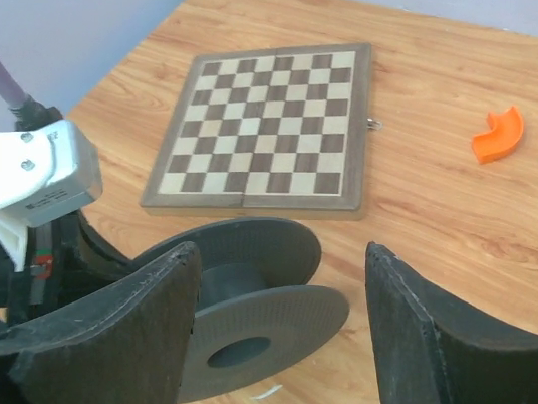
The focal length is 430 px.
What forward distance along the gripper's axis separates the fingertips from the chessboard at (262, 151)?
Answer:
roughly 33.0 centimetres
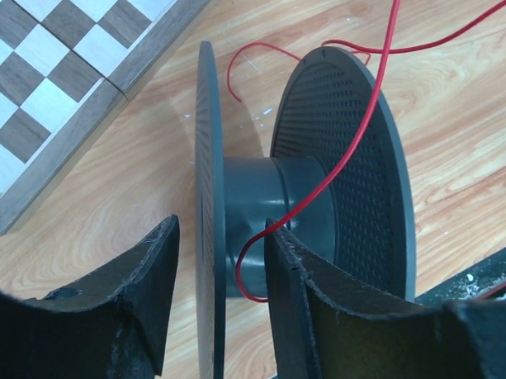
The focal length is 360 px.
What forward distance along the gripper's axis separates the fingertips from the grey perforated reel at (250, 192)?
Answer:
roughly 2.9 centimetres
